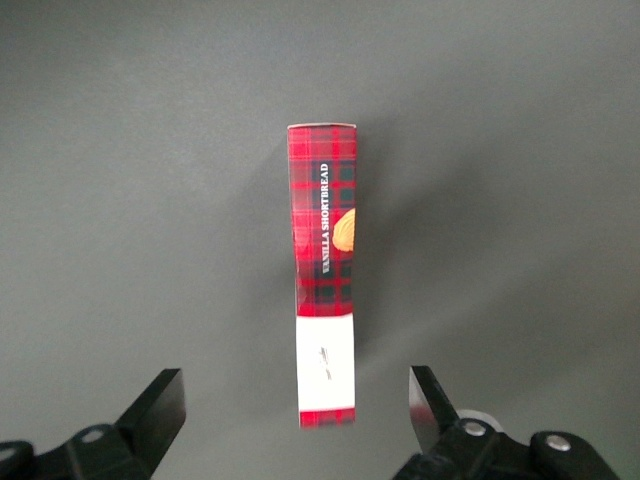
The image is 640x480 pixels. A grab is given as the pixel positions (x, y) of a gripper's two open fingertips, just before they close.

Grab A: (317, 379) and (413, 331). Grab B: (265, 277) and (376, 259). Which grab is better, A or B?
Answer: B

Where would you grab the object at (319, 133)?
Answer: [[280, 278], [362, 275]]

